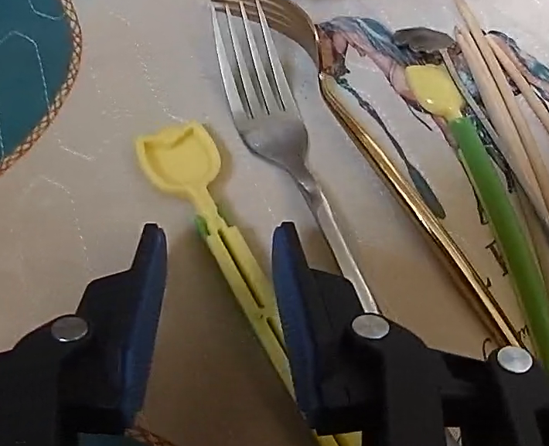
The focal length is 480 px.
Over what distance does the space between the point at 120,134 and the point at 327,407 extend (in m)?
0.12

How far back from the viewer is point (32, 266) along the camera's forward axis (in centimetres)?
12.5

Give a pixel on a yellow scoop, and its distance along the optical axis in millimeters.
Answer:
(213, 227), 139 millimeters

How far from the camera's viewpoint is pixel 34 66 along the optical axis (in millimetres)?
152

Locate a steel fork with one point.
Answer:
(275, 120)

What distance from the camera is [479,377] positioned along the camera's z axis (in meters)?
0.08

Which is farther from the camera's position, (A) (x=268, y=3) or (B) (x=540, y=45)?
(B) (x=540, y=45)

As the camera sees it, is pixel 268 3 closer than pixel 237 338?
No

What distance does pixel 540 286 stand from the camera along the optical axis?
0.481ft

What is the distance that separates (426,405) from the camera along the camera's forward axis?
0.216 feet

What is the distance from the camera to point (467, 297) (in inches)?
5.70

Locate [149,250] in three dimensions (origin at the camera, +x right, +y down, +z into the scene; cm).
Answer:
(-2.8, 0.7, 10.6)

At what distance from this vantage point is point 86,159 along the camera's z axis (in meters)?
0.14

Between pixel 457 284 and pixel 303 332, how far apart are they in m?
0.08

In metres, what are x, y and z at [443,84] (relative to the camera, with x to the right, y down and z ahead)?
(0.069, -0.053, 0.178)

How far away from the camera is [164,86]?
0.529 feet

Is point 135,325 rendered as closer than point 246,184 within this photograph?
Yes

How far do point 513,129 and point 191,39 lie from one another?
0.451 feet
